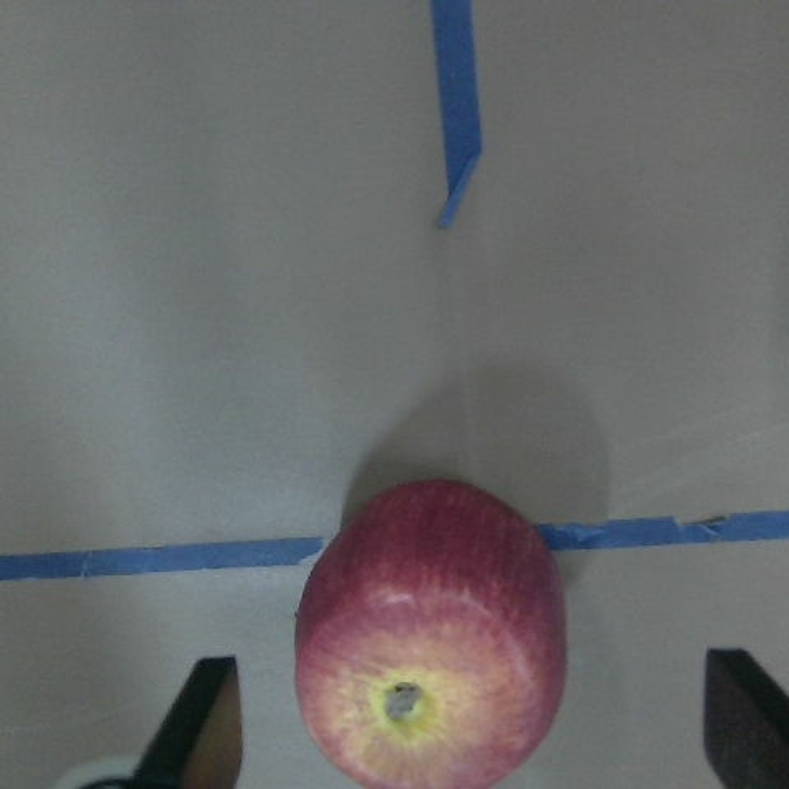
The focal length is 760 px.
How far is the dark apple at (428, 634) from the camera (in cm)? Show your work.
Real span ≈ 6.9 cm
Endpoints: (296, 634), (564, 634)
Span in the image = 564 − 296 = 268 px
Depth = focal length × real span ÷ span in the image = 760 × 6.9 ÷ 268 = 19.6 cm
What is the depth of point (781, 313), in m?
0.208
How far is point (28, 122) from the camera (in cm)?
20.9
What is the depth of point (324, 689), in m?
0.190
